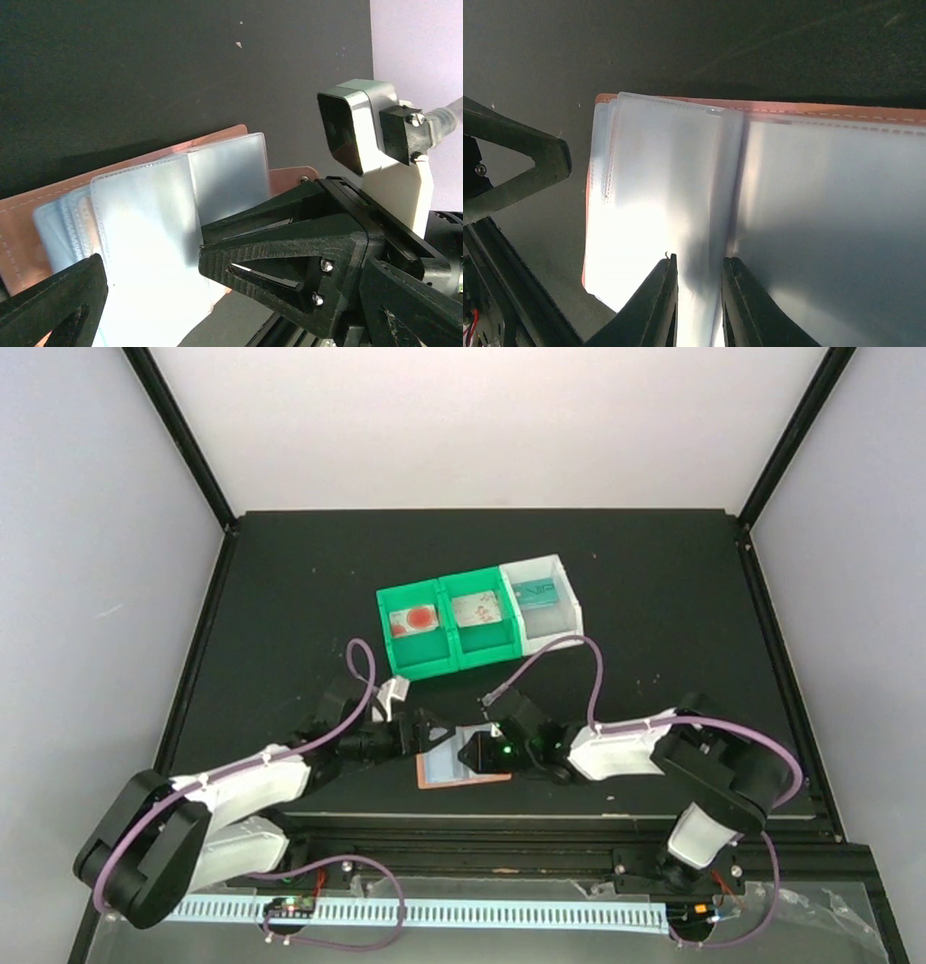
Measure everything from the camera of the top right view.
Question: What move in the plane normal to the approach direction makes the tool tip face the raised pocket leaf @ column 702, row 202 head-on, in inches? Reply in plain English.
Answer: 0.0 inches to the right and 0.9 inches up to line up with the raised pocket leaf @ column 702, row 202.

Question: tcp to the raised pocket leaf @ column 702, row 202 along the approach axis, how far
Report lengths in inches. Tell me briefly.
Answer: 0.3 inches along the approach axis.

